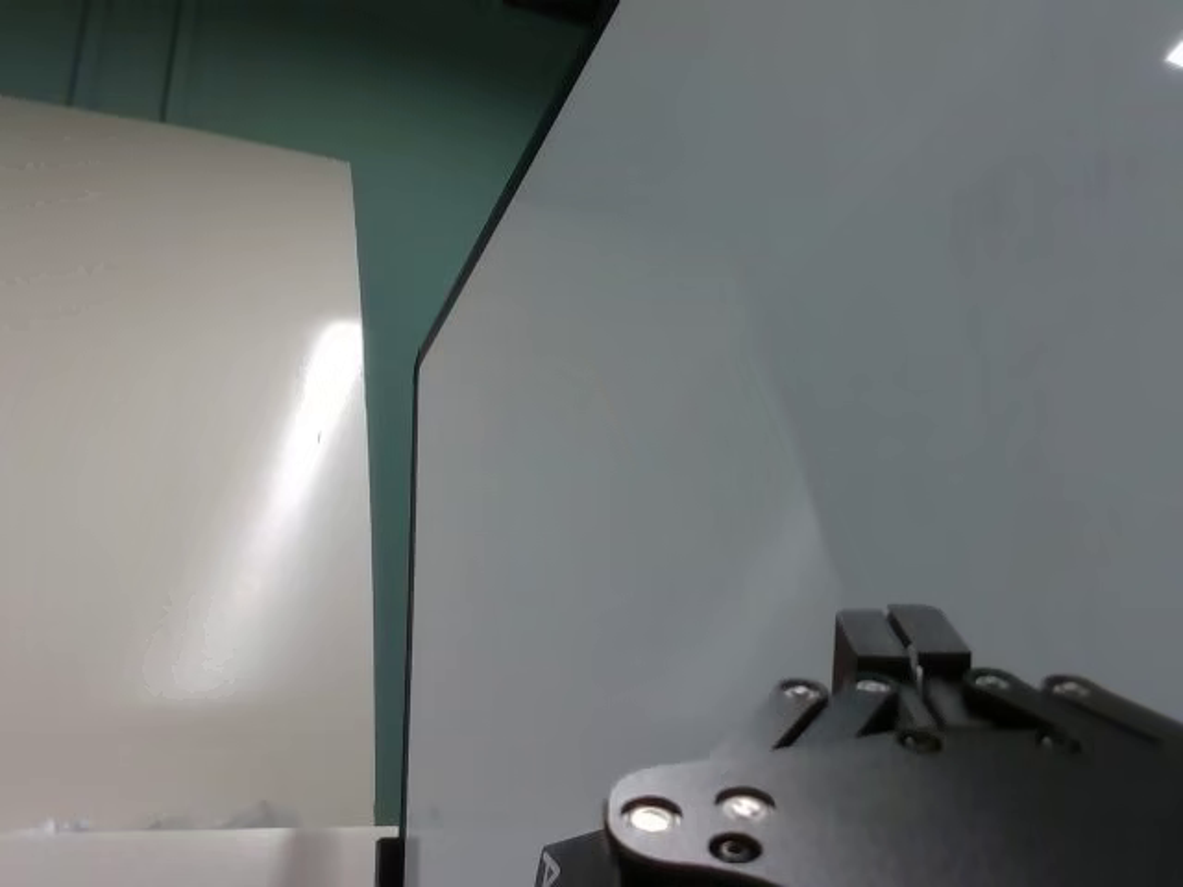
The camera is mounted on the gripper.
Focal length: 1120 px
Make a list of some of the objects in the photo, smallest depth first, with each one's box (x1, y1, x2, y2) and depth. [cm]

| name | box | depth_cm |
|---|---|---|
| white board | [407, 0, 1183, 887] | 39.0 |
| white board | [0, 100, 373, 830] | 123.8 |

